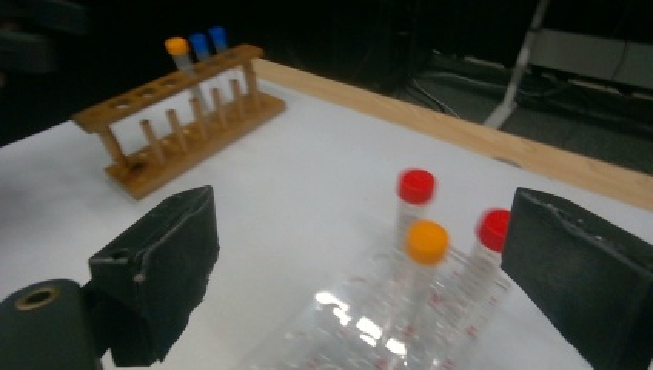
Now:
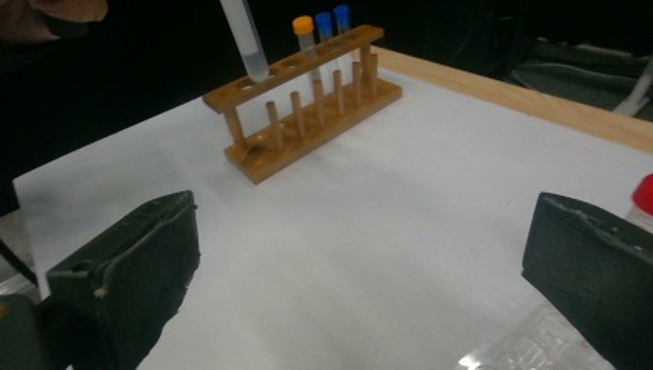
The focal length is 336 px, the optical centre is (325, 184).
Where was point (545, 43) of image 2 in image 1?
[439, 56]
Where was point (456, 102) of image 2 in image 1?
[334, 113]
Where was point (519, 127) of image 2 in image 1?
[383, 134]
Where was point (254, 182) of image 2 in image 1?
[136, 198]
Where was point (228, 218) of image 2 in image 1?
[107, 236]
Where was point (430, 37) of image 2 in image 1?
[337, 50]
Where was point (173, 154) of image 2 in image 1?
[48, 176]
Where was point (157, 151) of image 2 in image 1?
[30, 174]
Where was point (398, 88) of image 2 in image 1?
[282, 102]
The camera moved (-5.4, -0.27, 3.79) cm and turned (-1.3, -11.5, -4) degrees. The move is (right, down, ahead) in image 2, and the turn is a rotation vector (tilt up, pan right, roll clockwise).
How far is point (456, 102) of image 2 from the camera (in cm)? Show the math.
In image 1: (334, 113)
Lens distortion: small
Without the rotation = (334, 113) rotated by (1.3, 11.5, 4) degrees = (408, 106)
Disparity in x = 408 − 456 = -48 px
Pixels from centre = 408 − 325 = 83 px
Depth = (focal length × move right − pixels from centre × move ahead) ÷ disparity = (336 × (-5.4) − 83 × 3.79) ÷ (-48) = (-1814.4 − 314.57) ÷ (-48) = -2128.97 ÷ (-48) = 44.4 cm
